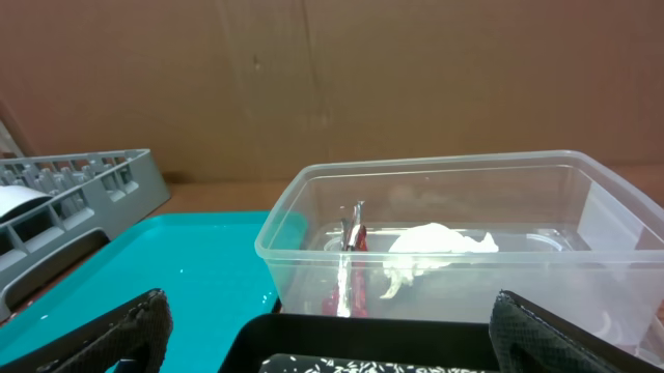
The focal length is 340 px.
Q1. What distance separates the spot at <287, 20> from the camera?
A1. 22 inches

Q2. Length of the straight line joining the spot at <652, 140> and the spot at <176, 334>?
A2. 28 inches

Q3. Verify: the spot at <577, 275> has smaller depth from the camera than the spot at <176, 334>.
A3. Yes

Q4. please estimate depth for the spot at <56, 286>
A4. 17 inches

